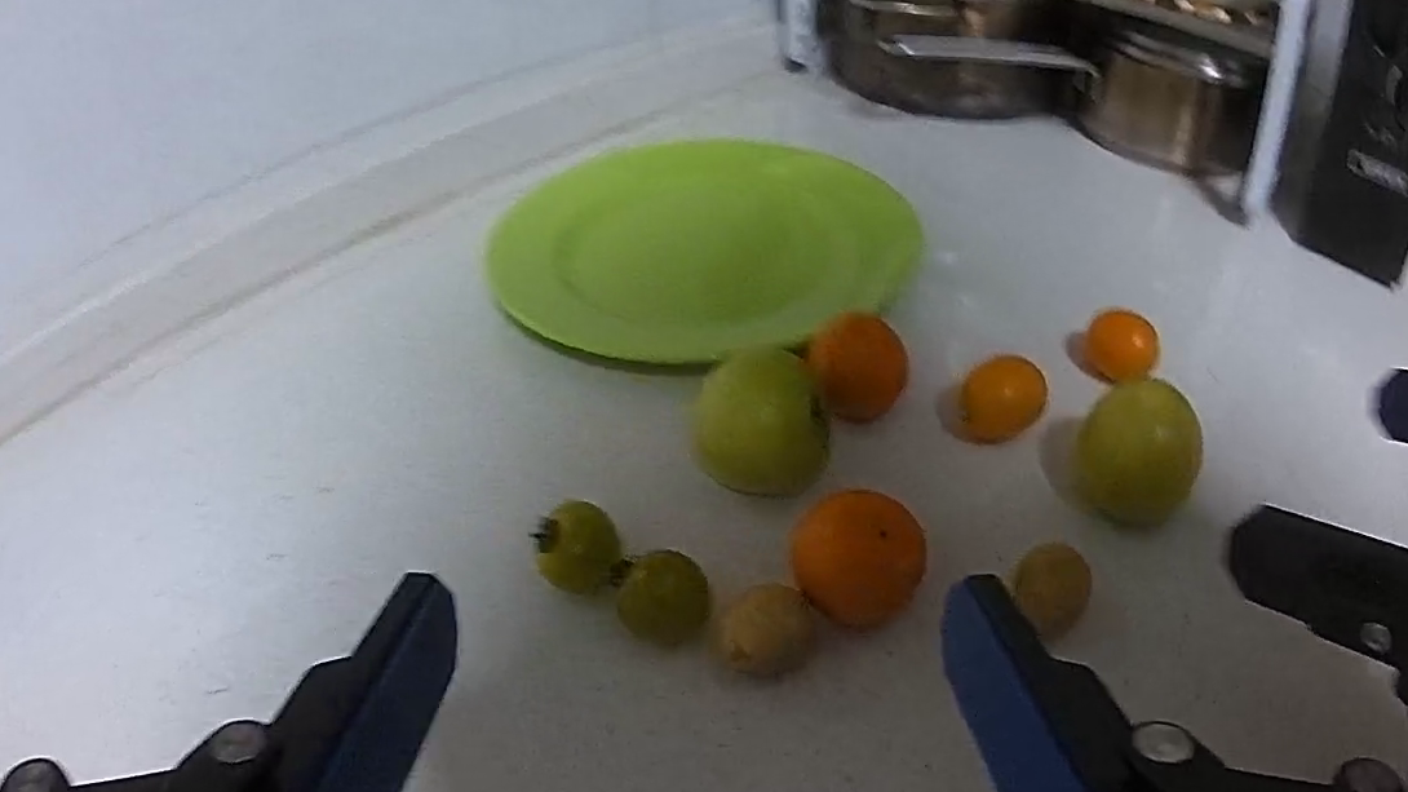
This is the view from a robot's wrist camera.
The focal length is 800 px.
In image coordinates where x increases rightward, what sign, positive or negative, does the horizontal displacement from the black knife block near (1350, 207) to the green apple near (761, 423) have?

negative

For a person facing the camera, which one is on their right, the black knife block near (1350, 207) or the green apple?

the green apple

Which is safer from a crop that removes the bottom part of the photo, the green apple or the black knife block near (1350, 207)?

the black knife block

If the gripper ignored the item closer to the image's top edge, which of the black knife block near (1350, 207) or the green apple would it pick?

the green apple

